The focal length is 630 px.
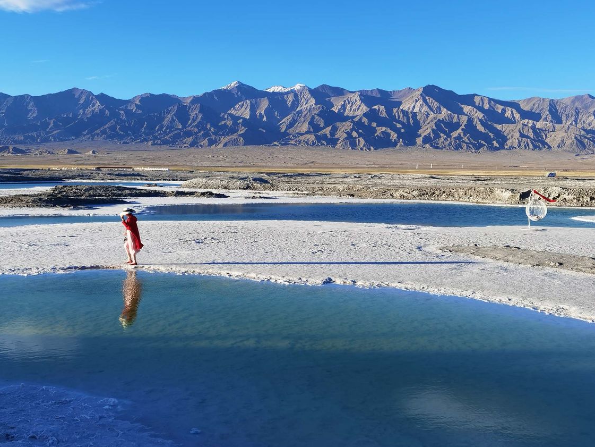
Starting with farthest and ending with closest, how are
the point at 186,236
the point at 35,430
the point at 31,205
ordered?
1. the point at 31,205
2. the point at 186,236
3. the point at 35,430

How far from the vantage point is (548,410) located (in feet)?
23.2

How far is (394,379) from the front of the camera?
307 inches

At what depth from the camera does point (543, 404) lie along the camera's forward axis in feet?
23.7

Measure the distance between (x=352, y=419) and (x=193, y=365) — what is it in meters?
2.30

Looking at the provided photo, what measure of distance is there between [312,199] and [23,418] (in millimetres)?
33713

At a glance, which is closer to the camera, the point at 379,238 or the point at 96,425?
the point at 96,425

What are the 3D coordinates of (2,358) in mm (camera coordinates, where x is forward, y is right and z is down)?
(7736, -3814, 1747)

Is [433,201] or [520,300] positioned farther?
[433,201]

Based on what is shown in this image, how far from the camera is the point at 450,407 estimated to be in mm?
6973

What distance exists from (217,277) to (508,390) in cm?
708

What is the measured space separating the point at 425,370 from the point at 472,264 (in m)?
7.30

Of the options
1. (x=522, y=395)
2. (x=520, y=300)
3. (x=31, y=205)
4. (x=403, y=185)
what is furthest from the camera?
(x=403, y=185)

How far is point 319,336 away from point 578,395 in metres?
3.42

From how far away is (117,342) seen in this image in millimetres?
8683

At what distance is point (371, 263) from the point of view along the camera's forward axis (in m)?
14.9

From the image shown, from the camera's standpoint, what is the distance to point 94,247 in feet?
53.5

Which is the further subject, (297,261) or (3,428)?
(297,261)

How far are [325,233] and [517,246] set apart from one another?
5.64 m

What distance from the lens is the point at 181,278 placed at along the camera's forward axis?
13.1 m

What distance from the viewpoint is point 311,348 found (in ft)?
29.0

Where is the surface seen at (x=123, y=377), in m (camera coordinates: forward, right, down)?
(7.32, -2.08, 1.84)

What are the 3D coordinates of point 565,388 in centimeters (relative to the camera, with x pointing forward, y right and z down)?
(777, 315, 196)
